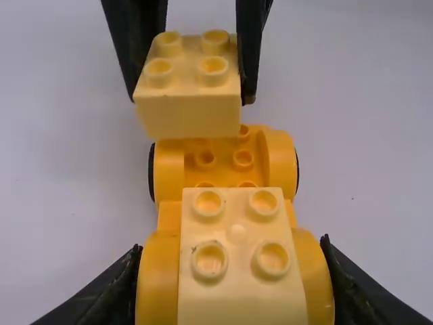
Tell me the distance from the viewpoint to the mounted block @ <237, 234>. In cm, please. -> 7.1 centimeters
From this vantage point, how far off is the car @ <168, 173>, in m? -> 0.095 meters
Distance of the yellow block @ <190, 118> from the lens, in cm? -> 8.6 centimeters
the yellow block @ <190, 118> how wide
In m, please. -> 0.032 meters
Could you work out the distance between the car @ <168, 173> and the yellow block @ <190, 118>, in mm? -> 22 millimeters
